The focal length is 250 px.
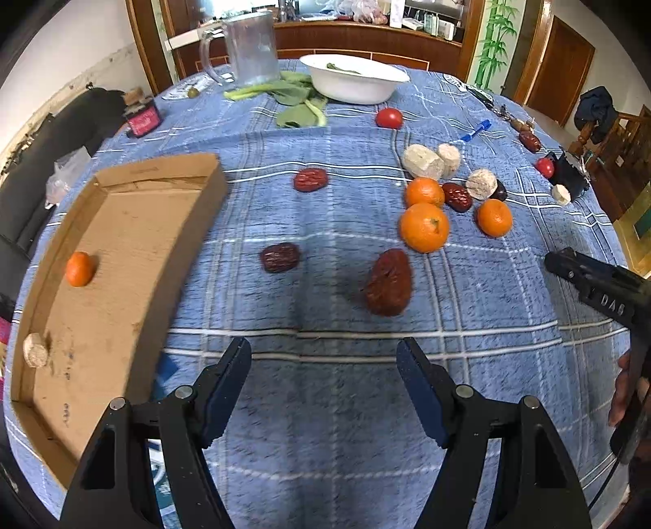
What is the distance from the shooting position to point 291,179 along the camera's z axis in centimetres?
20.7

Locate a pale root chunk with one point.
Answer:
(36, 350)

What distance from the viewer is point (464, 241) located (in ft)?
0.590

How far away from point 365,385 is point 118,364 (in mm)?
176

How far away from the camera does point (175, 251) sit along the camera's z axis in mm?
139

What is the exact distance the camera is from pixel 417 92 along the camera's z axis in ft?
1.054

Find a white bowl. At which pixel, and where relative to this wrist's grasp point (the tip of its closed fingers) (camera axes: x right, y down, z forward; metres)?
[354, 81], offset (0.037, -0.268, 0.106)

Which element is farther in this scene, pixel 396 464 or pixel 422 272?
pixel 422 272

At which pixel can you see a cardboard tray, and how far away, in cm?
(122,244), 17.9 cm

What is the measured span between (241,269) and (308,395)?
9.5 cm

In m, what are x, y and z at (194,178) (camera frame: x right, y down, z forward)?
(-0.118, -0.087, 0.193)

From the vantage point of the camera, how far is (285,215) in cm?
18.8

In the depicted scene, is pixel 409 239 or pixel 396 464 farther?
pixel 409 239

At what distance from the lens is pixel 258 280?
164mm

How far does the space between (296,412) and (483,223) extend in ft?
0.651

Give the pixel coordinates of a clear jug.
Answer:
(248, 47)

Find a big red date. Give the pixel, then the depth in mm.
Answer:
(387,282), 140 mm

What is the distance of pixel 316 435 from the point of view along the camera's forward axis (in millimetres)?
119

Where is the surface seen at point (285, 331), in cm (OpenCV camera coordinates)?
(-2.3, 3.4, 14.7)

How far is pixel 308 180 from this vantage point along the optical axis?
0.629ft

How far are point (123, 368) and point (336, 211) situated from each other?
20.3 cm

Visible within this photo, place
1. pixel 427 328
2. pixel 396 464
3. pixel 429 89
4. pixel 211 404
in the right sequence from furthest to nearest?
pixel 429 89, pixel 427 328, pixel 396 464, pixel 211 404
